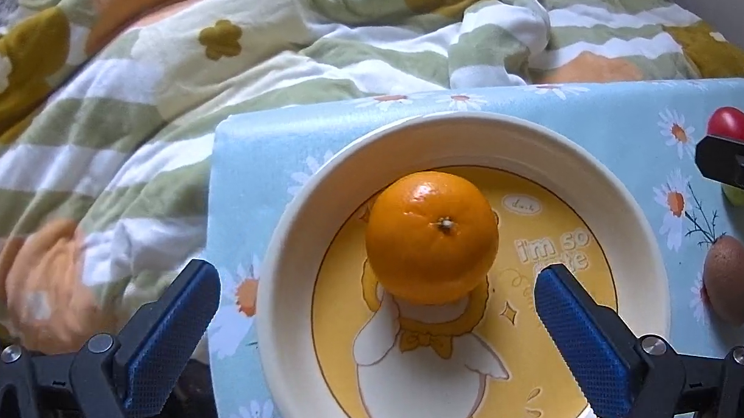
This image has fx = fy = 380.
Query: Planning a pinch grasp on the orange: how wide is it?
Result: 5.6 centimeters wide.
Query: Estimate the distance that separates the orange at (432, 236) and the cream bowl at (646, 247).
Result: Close to 12.6 centimeters.
